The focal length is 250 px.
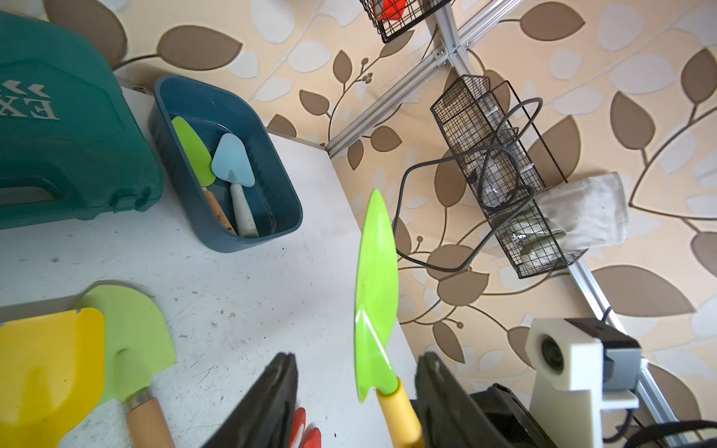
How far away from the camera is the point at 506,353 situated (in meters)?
0.598

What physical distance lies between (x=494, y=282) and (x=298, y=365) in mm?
483

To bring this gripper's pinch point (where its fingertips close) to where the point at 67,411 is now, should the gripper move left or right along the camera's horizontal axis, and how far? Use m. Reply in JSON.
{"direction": "left", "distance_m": 0.228}

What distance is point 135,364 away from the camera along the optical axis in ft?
0.777

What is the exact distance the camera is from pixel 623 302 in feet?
1.607

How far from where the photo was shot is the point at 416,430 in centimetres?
15.3

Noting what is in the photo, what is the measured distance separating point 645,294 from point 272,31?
81.2cm

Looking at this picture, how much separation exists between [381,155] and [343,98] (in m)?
0.187

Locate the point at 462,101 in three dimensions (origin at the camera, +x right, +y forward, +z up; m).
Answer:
(0.238, 0.563, 0.257)

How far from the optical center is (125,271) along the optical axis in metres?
0.264

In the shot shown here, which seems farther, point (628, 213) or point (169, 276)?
point (628, 213)

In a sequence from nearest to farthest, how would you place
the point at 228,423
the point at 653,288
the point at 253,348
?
1. the point at 228,423
2. the point at 253,348
3. the point at 653,288

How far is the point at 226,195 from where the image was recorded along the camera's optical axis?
1.314 feet

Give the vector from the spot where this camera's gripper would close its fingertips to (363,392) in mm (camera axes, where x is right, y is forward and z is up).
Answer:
(4, 46, -39)

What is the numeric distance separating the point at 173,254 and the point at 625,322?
2.586 ft

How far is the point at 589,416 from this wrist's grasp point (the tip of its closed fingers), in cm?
15.7

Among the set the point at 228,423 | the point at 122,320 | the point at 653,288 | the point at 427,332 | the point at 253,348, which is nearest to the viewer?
the point at 228,423

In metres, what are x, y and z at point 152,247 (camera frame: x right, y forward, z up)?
(-0.240, 0.293, -0.027)

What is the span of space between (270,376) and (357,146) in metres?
0.749

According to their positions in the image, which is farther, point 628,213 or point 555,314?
point 555,314

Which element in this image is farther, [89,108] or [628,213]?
[628,213]

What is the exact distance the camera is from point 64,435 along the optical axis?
0.190 m

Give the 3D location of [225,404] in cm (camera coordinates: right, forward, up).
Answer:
(-15.0, 28.4, -19.3)

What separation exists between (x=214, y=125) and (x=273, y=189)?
14.5 cm

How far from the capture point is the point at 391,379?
0.478 ft

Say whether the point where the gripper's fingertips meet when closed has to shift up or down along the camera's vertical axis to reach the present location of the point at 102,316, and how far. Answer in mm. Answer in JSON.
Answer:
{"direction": "down", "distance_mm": 26}

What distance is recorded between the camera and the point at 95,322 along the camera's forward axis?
21.6 cm
